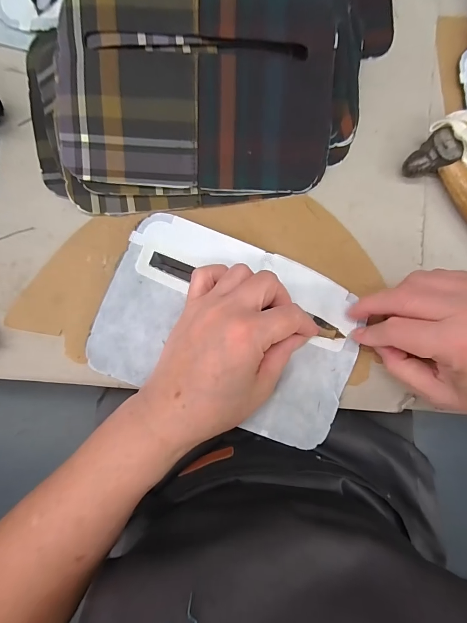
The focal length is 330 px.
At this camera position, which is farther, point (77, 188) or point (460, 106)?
point (460, 106)

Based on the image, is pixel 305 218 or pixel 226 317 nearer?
pixel 226 317

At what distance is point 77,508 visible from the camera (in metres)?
0.197

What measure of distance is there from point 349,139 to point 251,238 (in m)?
0.118

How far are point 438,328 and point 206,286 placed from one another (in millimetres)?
149

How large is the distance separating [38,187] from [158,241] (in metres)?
0.098

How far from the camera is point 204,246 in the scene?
25.4cm

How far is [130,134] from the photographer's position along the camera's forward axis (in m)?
0.238

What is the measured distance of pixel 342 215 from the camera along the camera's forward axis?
0.269 metres

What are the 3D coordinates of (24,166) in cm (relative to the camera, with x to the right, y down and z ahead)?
(-15.6, -10.7, 24.8)

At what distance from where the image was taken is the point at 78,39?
0.230m

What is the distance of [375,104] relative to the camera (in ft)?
0.917

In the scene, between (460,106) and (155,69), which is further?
(460,106)

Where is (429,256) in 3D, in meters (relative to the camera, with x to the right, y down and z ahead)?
(0.163, -0.045, 0.269)

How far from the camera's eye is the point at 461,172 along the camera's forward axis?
0.261 m

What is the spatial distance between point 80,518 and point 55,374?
0.101 m

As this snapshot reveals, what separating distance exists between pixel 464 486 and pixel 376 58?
1.505 meters

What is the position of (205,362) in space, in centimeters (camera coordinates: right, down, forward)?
(-1.7, 3.1, 19.6)

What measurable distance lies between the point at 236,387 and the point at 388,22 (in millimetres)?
330

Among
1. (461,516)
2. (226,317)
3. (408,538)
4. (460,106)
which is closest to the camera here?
(226,317)

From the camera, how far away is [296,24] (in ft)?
0.758

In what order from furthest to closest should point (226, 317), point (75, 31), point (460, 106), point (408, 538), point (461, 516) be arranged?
1. point (461, 516)
2. point (408, 538)
3. point (460, 106)
4. point (75, 31)
5. point (226, 317)

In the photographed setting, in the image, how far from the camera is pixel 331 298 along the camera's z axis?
257 millimetres
